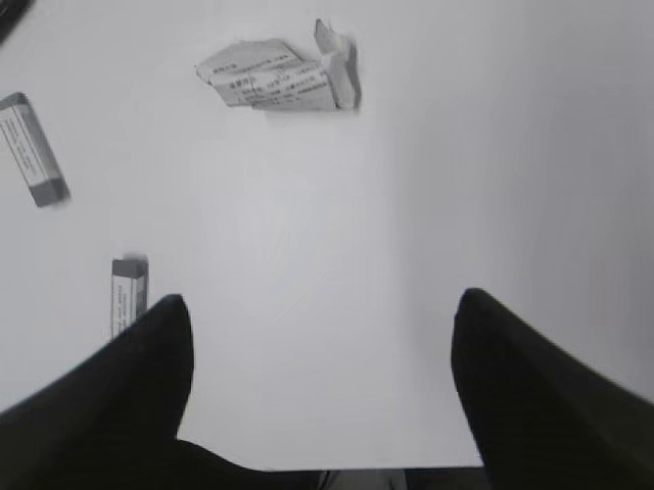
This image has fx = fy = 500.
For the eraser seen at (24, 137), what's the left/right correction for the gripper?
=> Left: 16.7 cm
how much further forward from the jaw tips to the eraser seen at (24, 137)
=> 18.7 cm
